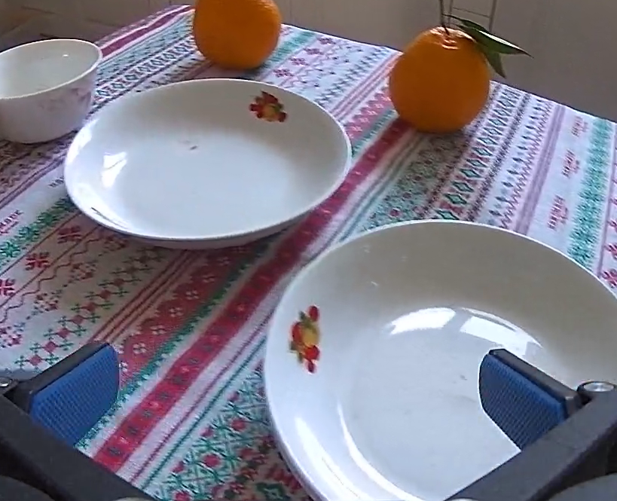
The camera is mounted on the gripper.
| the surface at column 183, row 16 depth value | 59.4 centimetres |
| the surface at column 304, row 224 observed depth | 34.7 centimetres |
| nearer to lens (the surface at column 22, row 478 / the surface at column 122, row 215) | The surface at column 22, row 478 |
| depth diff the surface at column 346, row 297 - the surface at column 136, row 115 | -10.9 centimetres |
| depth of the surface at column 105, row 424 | 24.1 centimetres |
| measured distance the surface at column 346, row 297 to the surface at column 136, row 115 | 21.8 centimetres |
